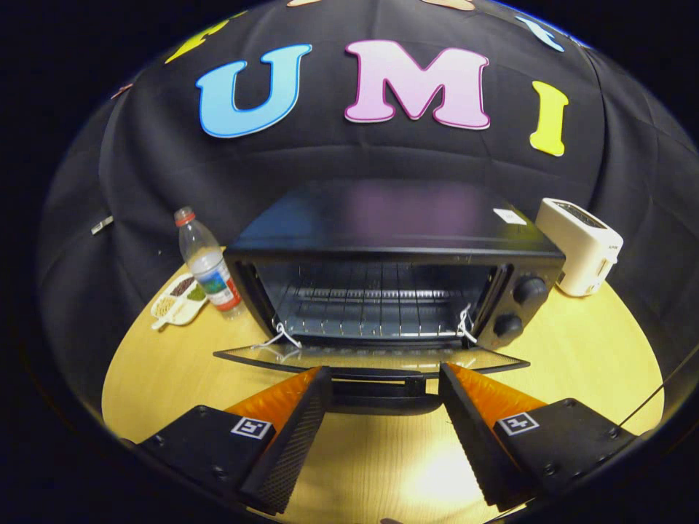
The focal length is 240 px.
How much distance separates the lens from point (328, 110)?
441mm

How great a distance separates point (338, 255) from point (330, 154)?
17.53 inches

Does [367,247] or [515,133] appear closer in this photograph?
[367,247]

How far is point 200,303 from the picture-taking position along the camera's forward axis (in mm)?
357

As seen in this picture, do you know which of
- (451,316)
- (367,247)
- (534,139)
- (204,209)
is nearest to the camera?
(367,247)

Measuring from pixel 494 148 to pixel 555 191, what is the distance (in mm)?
295

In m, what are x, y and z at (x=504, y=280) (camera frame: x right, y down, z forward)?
(0.137, 0.019, 0.175)

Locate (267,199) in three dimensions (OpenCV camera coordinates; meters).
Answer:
(-0.228, -0.191, 0.592)

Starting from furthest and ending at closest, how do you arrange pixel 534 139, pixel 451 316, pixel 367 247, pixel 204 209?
pixel 204 209 → pixel 534 139 → pixel 451 316 → pixel 367 247

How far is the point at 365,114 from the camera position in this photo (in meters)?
0.441

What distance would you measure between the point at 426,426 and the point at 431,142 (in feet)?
2.065

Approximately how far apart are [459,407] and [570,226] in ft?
1.538

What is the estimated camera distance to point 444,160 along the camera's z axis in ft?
1.631

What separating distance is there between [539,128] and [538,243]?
1.930 feet

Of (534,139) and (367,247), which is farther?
(534,139)

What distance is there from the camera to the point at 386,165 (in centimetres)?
52.0

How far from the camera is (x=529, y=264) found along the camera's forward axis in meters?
0.157

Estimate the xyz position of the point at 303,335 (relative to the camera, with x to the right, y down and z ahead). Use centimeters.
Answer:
(-6.1, 10.6, 28.0)

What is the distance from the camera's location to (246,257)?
185 millimetres

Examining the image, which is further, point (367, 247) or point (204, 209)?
point (204, 209)

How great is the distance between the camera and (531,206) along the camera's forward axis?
1.780 ft

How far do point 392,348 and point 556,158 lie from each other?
0.766 metres

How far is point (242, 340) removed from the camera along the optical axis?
0.306m
